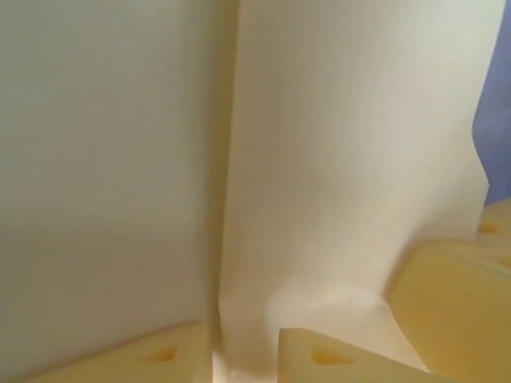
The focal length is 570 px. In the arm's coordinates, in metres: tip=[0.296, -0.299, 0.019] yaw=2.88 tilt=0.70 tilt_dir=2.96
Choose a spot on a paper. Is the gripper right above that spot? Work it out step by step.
Paper: at (49, 83)
Where the gripper would land: (234, 343)
Error right in the picture: about -0.025 m
Error up in the picture: about 0.049 m
Picture right, in the arm's axes = (cos(yaw), sin(yaw)) = (cos(2.88), sin(2.88)) = (-0.966, 0.259)
Picture up, in the arm's axes = (-sin(yaw), cos(yaw)) = (-0.259, -0.966)
Move = error right * picture right + error up * picture up = -0.025 * (-0.966, 0.259) + 0.049 * (-0.259, -0.966) = (0.011, -0.054) m
Goal = tip + move = (0.296, -0.299) + (0.011, -0.054) = (0.307, -0.353) m
Distance to move = sqrt(0.011^2 + (-0.054)^2) = 0.055 m
Lined up (within 0.02 m)? 0.055 >= 0.02, so no
